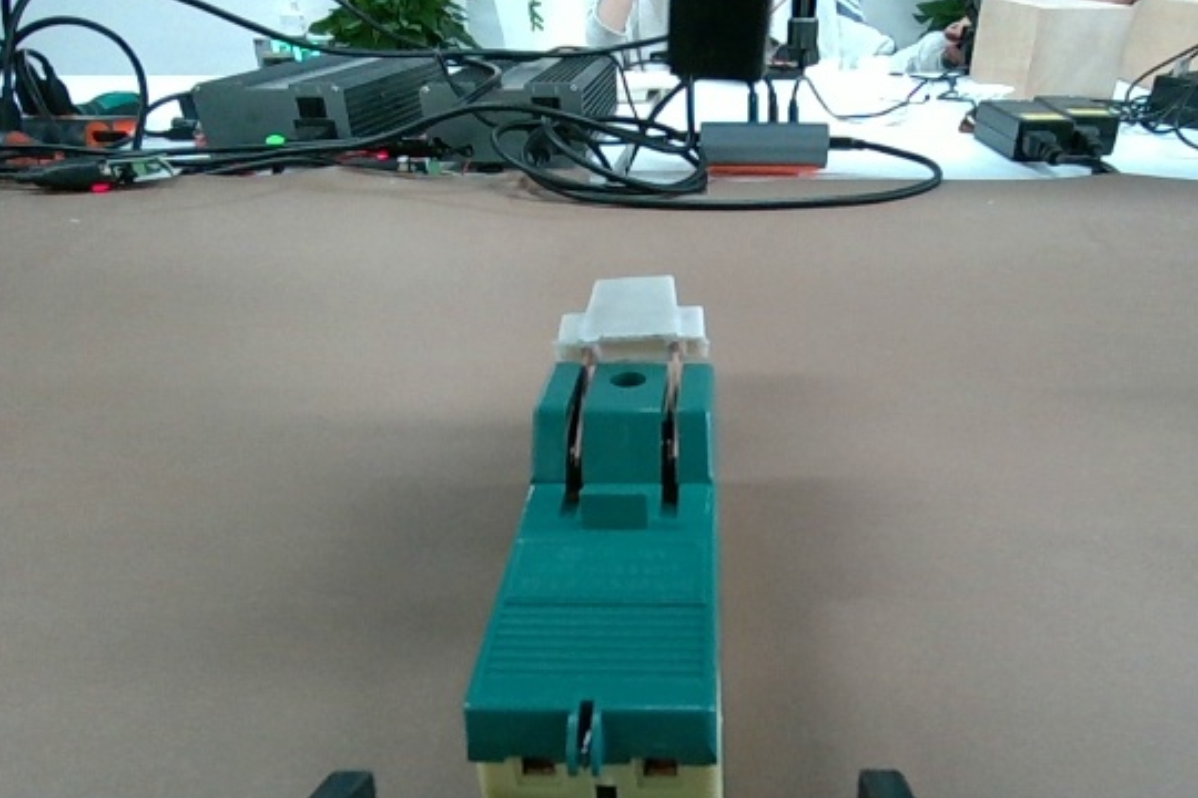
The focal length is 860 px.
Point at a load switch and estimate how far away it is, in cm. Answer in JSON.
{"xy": [604, 610], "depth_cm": 16.3}
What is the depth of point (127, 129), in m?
0.680
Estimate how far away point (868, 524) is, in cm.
23.6
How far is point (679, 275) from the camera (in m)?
0.418
